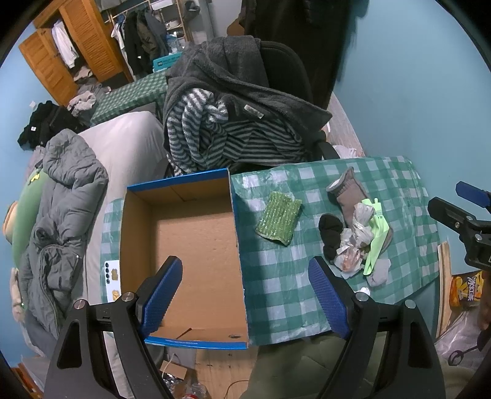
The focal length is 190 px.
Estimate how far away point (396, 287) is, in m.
0.315
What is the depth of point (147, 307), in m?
0.071
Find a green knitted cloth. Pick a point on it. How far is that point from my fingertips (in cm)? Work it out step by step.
Where the fingertips would meet: at (244, 255), depth ~ 13.1 cm
Green knitted cloth: at (279, 218), depth ~ 39.2 cm
Forward = object depth - fingertip depth = 39.2 - 13.1 = 26.1 cm
Right of the fingertips ~ 7.3 cm
Down from the fingertips ~ -1.0 cm
Straight-line distance = sqrt(forward**2 + right**2 + down**2) = sqrt(26.1**2 + 7.3**2 + (-1.0)**2) = 27.1 cm
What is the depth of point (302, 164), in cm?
45.1
